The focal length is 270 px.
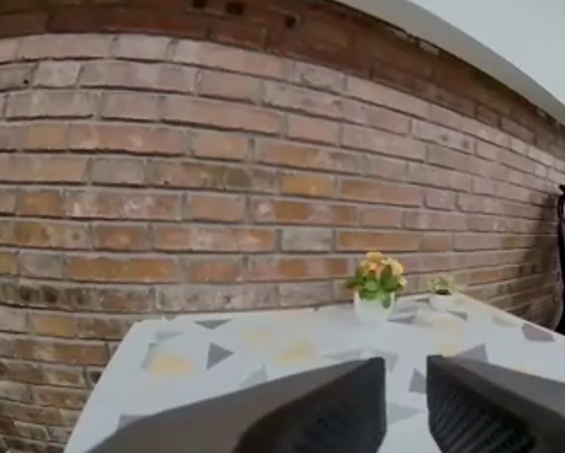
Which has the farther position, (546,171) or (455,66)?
(546,171)

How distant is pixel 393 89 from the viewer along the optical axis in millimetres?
565

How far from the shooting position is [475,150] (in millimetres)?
618

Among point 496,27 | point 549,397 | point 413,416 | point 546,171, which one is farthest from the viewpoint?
point 546,171

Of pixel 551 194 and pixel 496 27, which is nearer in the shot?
pixel 496 27

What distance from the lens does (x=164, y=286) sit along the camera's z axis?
0.541 metres

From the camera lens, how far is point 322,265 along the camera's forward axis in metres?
0.588

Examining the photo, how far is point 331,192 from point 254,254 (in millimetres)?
205

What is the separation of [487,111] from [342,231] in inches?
23.92

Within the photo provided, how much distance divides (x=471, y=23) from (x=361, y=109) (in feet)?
1.144

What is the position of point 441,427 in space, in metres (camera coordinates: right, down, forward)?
(0.054, 0.080, 0.075)

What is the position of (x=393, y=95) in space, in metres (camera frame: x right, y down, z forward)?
(0.246, -0.325, 0.567)

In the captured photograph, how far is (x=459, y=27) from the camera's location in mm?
422

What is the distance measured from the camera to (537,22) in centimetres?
45.4

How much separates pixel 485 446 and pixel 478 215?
2.625 feet

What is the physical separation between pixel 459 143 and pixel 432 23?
33.0 centimetres

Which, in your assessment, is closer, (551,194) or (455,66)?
(455,66)

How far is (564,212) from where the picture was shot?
0.674 m

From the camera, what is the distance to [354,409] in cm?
8.5

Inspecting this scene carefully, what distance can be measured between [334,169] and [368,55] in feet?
0.951

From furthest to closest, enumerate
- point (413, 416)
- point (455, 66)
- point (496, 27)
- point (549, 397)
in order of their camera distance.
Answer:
point (455, 66) → point (496, 27) → point (413, 416) → point (549, 397)

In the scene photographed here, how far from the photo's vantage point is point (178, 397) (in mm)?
319

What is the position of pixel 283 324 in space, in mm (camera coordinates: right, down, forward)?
(-5, 189, 521)
